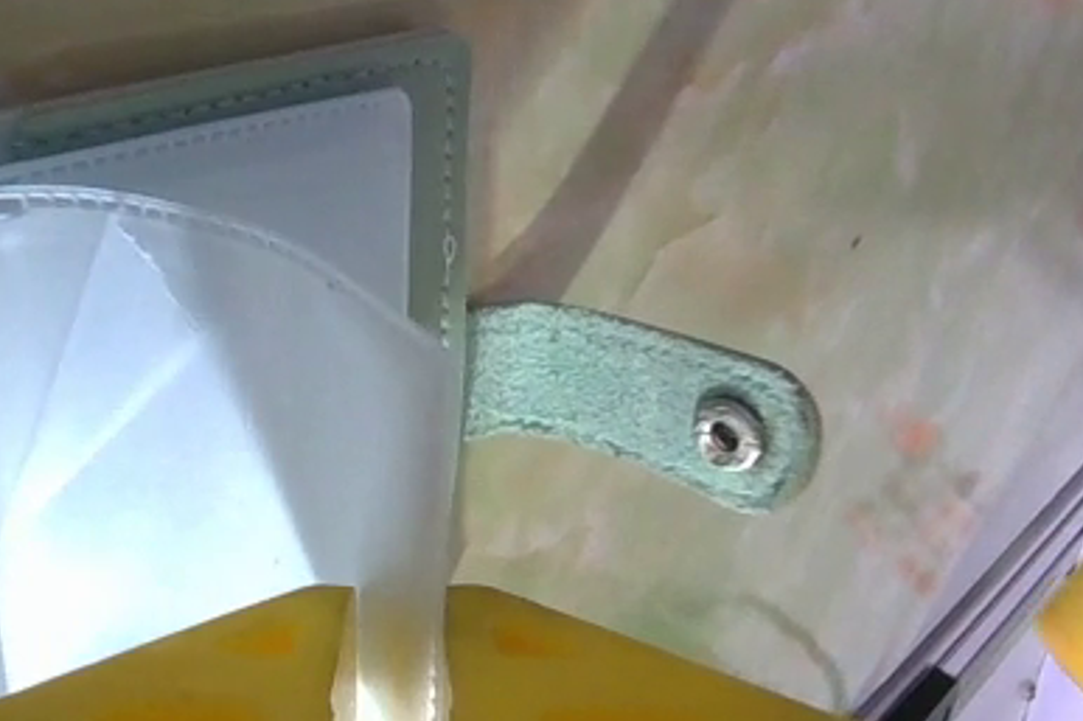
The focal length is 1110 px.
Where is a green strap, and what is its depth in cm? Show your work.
Pixel: (604, 396)
Edge pixels: (626, 458), (661, 328)
Size in pixels = √((661 - 626)² + (458 - 328)²) = 135 px
Actual size ≈ 2.0 cm
Depth = focal length · actual size / size in pixels = 1110 · 2.0 / 135 = 16.4 cm
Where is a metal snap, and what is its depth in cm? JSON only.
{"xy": [722, 439], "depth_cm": 14.9}
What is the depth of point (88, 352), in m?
0.107
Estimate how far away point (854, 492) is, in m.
0.306
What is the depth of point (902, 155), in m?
0.256
